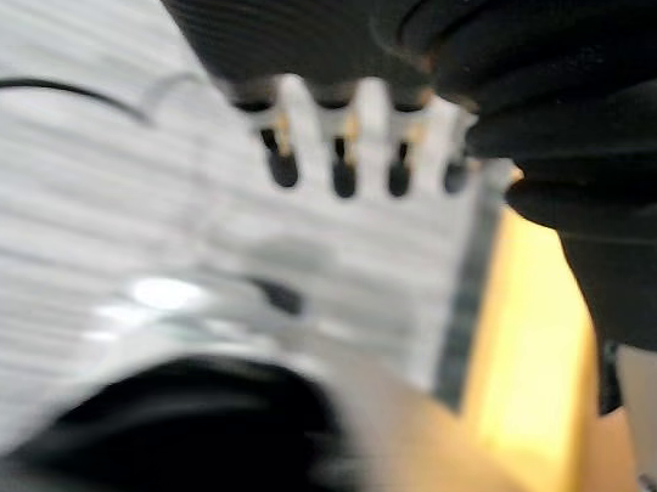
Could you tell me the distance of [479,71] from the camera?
0.062 meters

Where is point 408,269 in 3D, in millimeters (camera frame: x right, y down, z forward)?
(146, 42, 659)

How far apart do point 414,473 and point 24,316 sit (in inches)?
21.34

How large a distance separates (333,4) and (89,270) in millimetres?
547

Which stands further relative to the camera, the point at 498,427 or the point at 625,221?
the point at 498,427

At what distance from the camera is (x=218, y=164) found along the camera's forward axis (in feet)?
1.886

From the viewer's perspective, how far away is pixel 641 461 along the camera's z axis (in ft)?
0.374

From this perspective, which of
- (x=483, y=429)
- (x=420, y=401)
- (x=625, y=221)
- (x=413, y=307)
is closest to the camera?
(x=625, y=221)

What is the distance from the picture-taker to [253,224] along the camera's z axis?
1.920 feet

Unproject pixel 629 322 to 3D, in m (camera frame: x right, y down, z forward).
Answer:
(0.080, 0.020, 0.092)

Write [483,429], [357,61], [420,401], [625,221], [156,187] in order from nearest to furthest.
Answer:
[625,221] < [357,61] < [420,401] < [483,429] < [156,187]

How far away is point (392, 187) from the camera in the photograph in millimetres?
168

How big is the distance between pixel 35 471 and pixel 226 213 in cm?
50.5

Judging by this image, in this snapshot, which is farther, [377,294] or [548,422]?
[377,294]

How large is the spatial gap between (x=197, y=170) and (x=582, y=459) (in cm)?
67.7

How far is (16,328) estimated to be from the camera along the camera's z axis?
478mm

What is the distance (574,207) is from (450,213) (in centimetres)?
65.2

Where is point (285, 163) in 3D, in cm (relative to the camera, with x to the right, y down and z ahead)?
(-1.8, -3.5, 16.0)

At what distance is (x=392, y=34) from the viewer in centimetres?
7.0

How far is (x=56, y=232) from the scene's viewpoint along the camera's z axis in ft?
1.639

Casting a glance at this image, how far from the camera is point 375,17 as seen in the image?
0.228 feet

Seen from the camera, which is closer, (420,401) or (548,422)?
(420,401)

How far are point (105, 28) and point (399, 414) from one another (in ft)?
2.055
